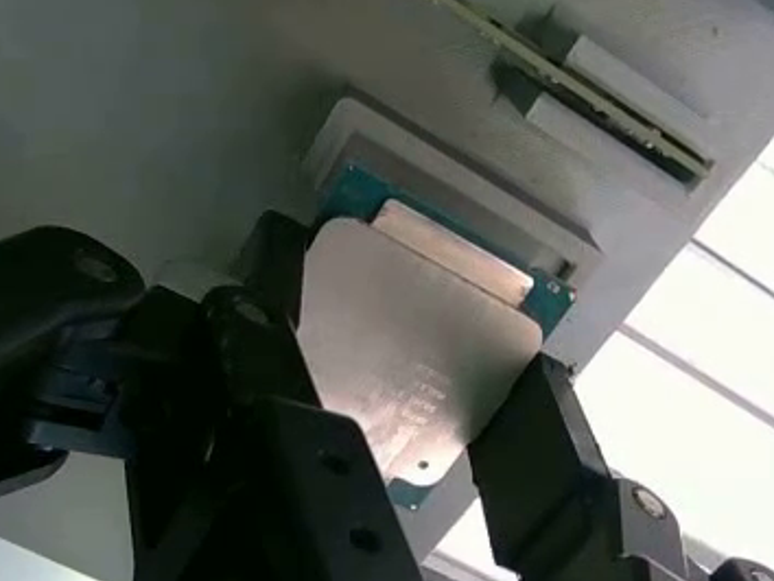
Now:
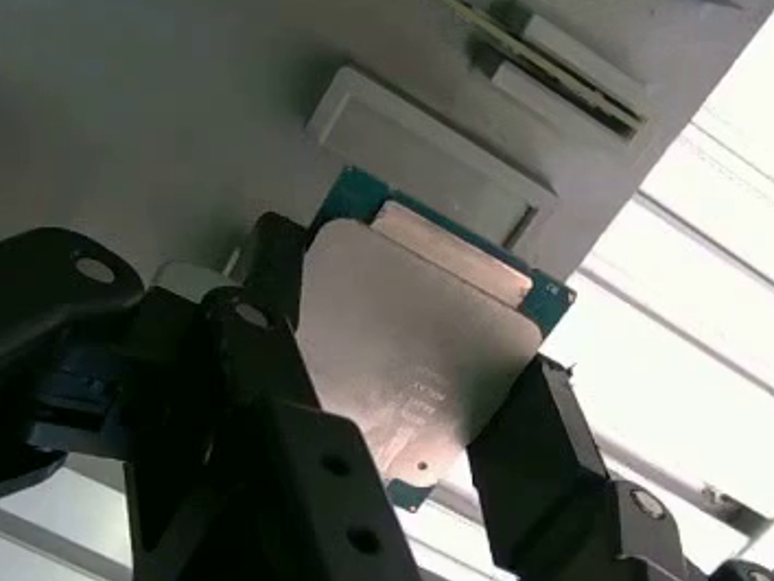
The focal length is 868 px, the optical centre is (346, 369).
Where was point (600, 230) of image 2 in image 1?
[646, 286]
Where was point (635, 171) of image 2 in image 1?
[690, 219]
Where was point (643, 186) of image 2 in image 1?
[698, 234]
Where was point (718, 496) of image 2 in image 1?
hidden
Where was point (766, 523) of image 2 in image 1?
out of view
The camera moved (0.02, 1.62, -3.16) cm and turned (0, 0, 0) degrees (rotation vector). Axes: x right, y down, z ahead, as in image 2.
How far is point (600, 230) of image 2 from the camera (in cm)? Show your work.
Same point in image 1: (646, 286)
Lens distortion: small
With the camera's turn undone = (646, 286) rotated by (0, 0, 0) degrees = (646, 286)
Parallax in y = 286 − 230 = 56 px
Pixels from centre = 286 − 369 = -83 px
Depth = (focal length × move down − pixels from centre × move ahead) ÷ parallax = (868 × 1.62 − (-83) × (-3.16)) ÷ 56 = (1406.16 − 262.28) ÷ 56 = 1143.88 ÷ 56 = 20.4 cm
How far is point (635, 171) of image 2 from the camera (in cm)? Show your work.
Same point in image 1: (690, 219)
Lens distortion: small
With the camera's turn undone = (690, 219) rotated by (0, 0, 0) degrees = (690, 219)
Parallax in x = 690 − 635 = 55 px
Pixels from centre = 690 − 346 = 344 px
Depth = (focal length × move right − pixels from centre × move ahead) ÷ parallax = (868 × 0.02 − 344 × (-3.16)) ÷ 55 = (17.36 − (-1087.04)) ÷ 55 = 1104.4 ÷ 55 = 20.1 cm
